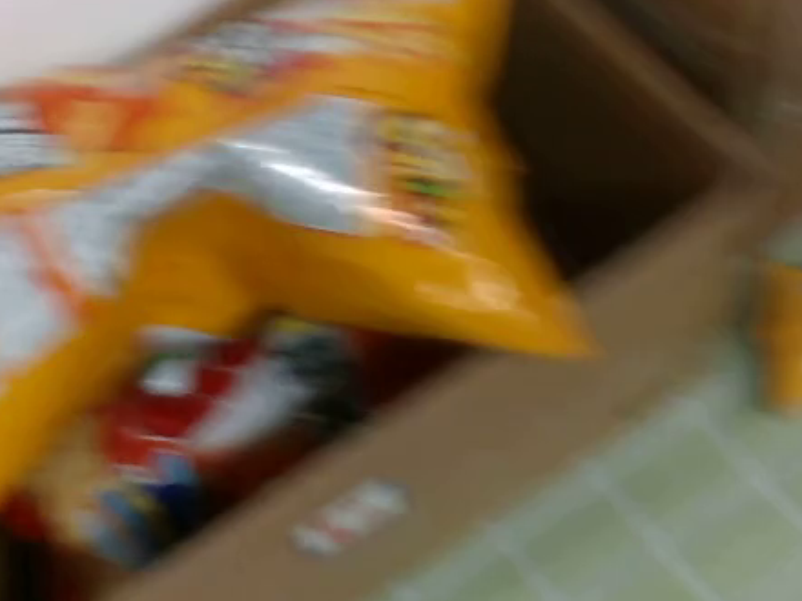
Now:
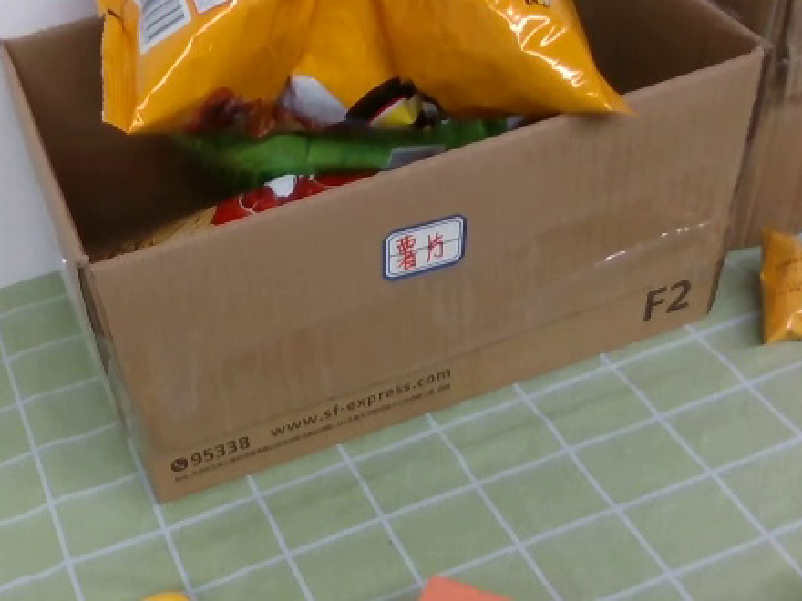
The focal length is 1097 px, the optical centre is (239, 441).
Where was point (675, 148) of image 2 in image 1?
[639, 311]
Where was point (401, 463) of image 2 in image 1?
out of view
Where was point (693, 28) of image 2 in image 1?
[643, 108]
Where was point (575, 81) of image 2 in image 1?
[499, 317]
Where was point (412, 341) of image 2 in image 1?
[362, 563]
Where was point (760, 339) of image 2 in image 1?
[767, 412]
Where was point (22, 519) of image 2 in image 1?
out of view
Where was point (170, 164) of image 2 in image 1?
hidden
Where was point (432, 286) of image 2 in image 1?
[372, 528]
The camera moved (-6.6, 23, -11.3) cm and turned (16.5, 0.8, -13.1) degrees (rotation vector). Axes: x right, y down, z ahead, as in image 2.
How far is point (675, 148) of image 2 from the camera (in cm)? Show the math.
In image 1: (639, 311)
Lens distortion: small
With the camera's turn undone = (639, 311) rotated by (-16.5, -0.8, 13.1) degrees = (612, 721)
Disparity in y = 721 - 148 = 573 px
Pixels from centre = 721 - 441 = 280 px
Depth = (focal length * move down - pixels from centre * move ahead) / disparity = (1097 * 23 - 280 * (-11.3)) / 573 = (25231 - (-3164)) / 573 = 28395 / 573 = 49.6 cm
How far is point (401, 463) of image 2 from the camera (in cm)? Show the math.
In image 1: out of view, so can't triangulate
Estimated depth ~ 55.2 cm
